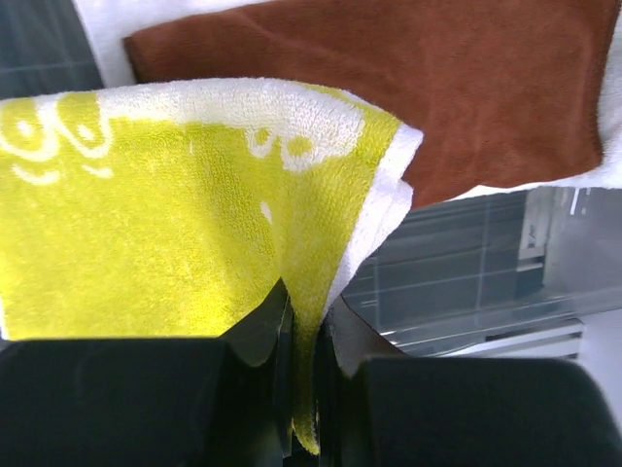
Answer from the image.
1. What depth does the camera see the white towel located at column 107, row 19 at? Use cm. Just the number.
20.8
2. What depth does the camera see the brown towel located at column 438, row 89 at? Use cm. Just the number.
25.1
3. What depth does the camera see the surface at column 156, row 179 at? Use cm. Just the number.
16.4
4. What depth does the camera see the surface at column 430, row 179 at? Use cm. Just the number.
27.8
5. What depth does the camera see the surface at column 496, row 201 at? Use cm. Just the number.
33.5
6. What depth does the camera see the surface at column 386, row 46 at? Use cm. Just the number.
23.6
